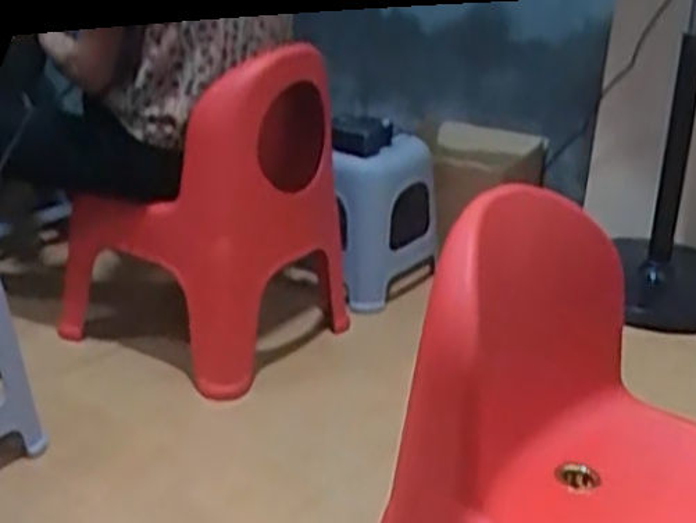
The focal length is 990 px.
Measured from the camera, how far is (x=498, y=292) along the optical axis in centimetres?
102.0

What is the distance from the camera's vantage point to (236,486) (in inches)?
59.45

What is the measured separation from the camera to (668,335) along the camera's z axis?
2008 mm

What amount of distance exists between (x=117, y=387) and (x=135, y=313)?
235 millimetres

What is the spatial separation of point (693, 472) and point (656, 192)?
1619mm

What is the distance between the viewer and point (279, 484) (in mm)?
1511

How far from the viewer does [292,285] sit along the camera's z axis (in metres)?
2.045

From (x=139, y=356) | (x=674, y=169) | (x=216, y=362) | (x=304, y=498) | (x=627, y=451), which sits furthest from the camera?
(x=674, y=169)

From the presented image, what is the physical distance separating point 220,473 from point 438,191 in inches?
37.99

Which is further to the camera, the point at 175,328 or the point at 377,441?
the point at 175,328

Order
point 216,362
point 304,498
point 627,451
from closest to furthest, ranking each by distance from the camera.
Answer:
point 627,451 → point 304,498 → point 216,362

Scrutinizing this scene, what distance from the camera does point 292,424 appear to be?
1660 mm

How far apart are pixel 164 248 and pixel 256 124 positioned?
0.840 feet

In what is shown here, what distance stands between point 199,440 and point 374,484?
1.158 feet

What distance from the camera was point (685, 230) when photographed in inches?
101.20

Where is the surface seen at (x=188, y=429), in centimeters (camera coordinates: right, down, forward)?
(-27.0, 28.3, 167.4)

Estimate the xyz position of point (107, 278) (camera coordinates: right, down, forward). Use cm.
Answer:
(-49.6, 3.6, 205.1)

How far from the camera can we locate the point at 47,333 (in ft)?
6.131

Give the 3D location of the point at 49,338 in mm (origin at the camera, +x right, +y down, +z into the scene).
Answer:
(-555, 143, 1851)

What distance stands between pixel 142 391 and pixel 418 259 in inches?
24.57

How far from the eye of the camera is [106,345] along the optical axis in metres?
1.852

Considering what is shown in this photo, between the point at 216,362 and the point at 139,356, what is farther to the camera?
the point at 139,356

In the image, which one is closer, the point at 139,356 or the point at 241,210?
the point at 241,210
